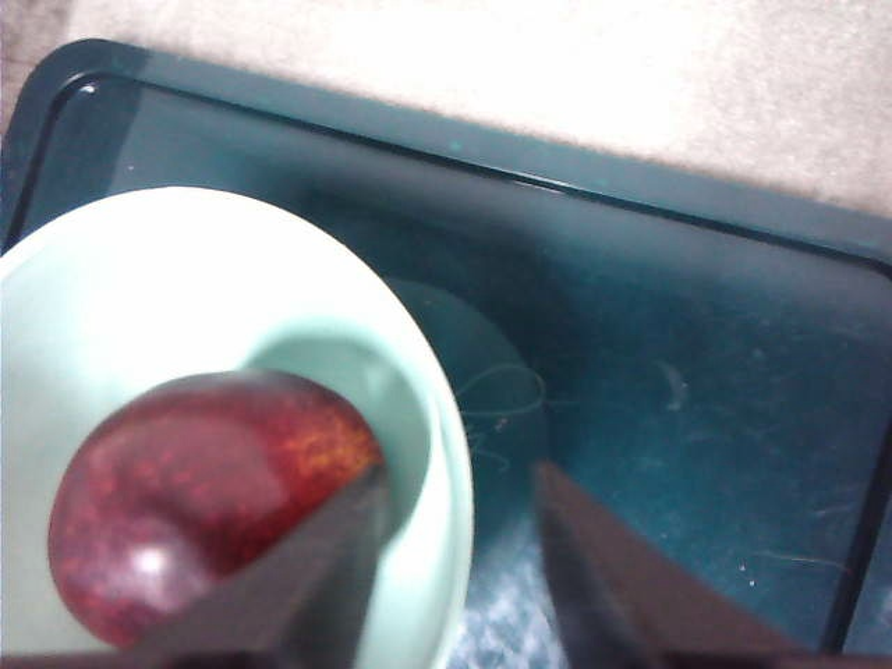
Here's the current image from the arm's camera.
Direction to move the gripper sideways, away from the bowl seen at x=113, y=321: right.
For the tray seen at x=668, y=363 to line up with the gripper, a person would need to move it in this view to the left.
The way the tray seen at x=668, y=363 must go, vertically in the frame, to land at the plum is down.
